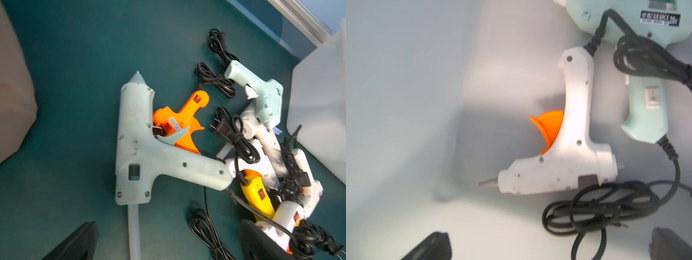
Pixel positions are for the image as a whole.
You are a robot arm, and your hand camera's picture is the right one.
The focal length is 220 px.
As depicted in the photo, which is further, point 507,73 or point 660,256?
point 507,73

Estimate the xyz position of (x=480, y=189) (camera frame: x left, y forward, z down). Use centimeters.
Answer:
(3.6, 22.3, 5.5)

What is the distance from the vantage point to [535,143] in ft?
0.673

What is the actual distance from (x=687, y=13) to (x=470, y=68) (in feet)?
0.616

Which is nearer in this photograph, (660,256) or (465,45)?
(660,256)

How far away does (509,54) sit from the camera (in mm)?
208

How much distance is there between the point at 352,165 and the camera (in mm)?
151

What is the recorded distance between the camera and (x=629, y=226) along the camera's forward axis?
183 millimetres

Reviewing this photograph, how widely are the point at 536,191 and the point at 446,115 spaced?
4.23 inches

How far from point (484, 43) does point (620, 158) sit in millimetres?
163

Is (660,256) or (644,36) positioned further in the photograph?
(644,36)

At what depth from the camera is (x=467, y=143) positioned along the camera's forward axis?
0.737 feet

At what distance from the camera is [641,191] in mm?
171

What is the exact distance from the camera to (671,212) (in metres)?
0.171

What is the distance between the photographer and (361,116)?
0.149m

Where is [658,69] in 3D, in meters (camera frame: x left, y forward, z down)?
(-0.095, 0.134, -0.038)

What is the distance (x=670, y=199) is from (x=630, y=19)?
0.143 meters
